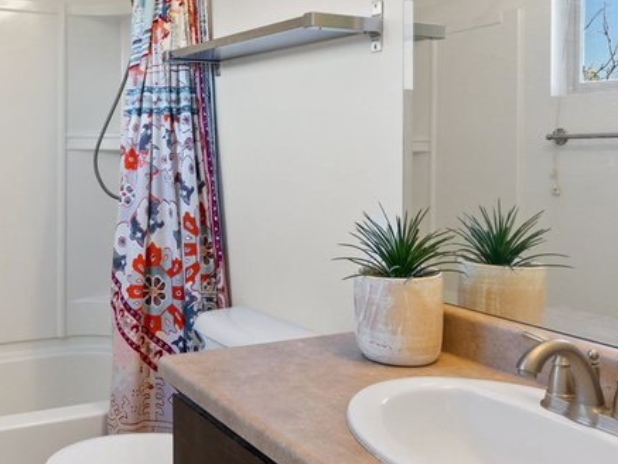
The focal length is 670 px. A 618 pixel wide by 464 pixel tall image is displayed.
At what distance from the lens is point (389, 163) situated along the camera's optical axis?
1.55 meters

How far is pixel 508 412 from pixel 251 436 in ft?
1.30

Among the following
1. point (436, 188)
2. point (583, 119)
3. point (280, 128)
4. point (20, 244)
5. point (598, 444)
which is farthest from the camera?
point (20, 244)

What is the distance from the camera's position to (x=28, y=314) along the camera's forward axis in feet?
8.61

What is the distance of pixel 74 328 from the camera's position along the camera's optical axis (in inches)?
107

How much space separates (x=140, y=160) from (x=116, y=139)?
0.69 meters

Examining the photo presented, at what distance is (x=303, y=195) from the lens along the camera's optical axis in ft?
5.96

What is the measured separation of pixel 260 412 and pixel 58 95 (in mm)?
2020

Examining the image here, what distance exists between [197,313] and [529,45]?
1.26 meters

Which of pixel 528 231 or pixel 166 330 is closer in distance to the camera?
pixel 528 231

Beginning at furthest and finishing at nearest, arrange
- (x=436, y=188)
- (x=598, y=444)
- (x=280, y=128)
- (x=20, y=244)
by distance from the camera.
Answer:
1. (x=20, y=244)
2. (x=280, y=128)
3. (x=436, y=188)
4. (x=598, y=444)

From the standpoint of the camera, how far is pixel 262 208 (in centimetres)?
198

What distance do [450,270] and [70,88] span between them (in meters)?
1.85

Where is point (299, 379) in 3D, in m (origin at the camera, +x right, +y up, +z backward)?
(-0.03, -0.25, -1.18)

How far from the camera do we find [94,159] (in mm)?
2682

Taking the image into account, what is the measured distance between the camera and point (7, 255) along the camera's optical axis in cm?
256

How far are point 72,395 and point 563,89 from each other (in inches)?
88.4

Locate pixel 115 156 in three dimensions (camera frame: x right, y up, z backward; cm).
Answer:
(-82, 32, -272)

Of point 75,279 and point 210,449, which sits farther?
point 75,279

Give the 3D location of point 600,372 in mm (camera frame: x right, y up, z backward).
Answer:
(419, -204, -1143)

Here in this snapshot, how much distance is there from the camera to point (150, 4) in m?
2.08

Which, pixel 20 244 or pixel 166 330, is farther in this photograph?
pixel 20 244

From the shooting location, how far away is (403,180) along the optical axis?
4.98 ft
